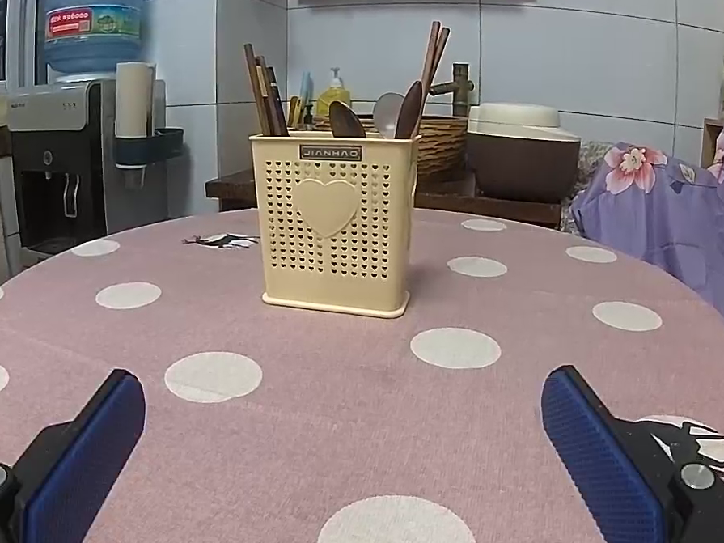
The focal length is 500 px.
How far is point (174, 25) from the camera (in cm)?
114.2
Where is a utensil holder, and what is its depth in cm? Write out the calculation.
Location: (334, 202)
Opposite edges: (323, 310), (335, 138)
Apparent size = √((335 − 323)² + (310 − 138)²) = 172 px
Physical size ≈ 15.4 cm
Distance = focal length × physical size / apparent size = 500 × 15.4 / 172 = 44.8 cm
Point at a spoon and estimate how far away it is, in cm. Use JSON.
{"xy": [343, 122], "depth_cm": 44.6}
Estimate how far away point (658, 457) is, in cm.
6.9
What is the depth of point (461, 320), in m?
0.43
